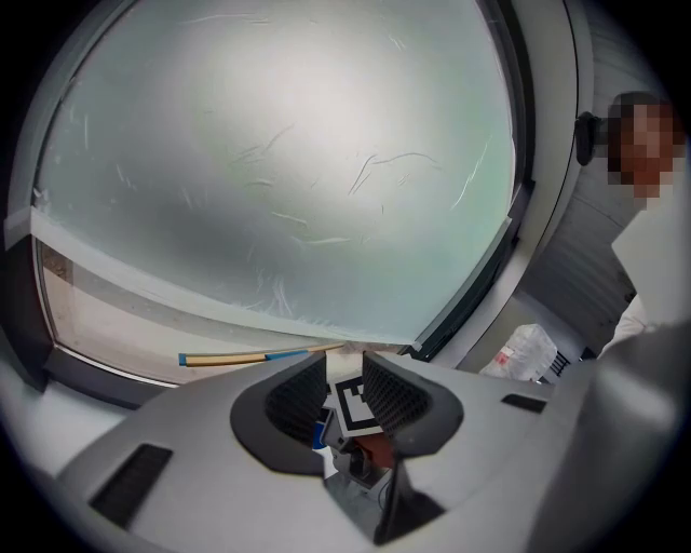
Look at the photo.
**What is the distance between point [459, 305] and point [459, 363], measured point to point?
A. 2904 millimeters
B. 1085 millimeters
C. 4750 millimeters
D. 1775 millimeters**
B.

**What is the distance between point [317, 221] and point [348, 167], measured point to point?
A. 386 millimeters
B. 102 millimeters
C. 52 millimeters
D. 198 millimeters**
B.

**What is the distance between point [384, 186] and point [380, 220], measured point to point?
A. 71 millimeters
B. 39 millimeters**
A.

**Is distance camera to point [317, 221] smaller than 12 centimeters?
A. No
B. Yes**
A.

